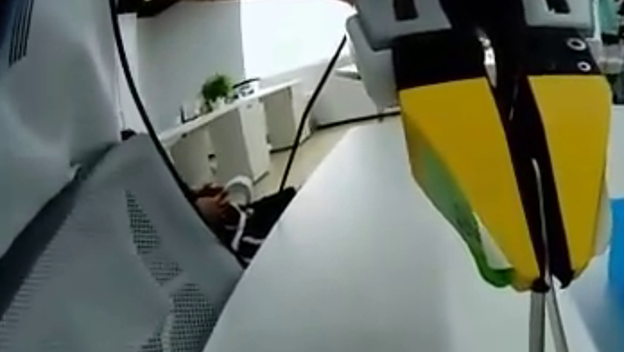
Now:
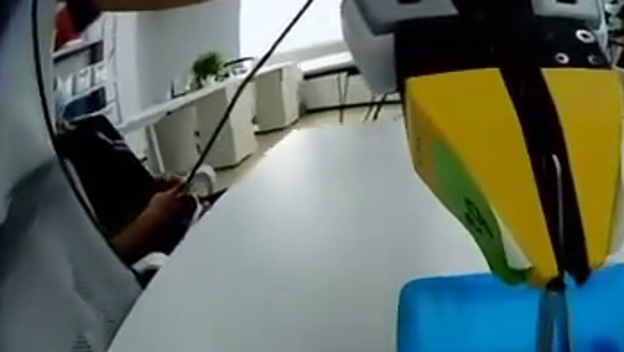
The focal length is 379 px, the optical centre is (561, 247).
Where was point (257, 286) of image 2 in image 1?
[401, 245]
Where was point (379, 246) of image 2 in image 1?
hidden
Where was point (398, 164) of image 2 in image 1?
hidden
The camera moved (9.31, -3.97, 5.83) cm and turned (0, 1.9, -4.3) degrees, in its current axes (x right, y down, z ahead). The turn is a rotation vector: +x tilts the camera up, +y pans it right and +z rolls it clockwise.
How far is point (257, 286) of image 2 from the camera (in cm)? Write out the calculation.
Match in image 1: (401, 245)
Lens distortion: too large to triangulate
Depth by eye ≈ 21.3 cm
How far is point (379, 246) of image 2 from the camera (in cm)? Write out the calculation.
Match in image 1: hidden, so can't triangulate
Depth by eye ≈ 27.8 cm
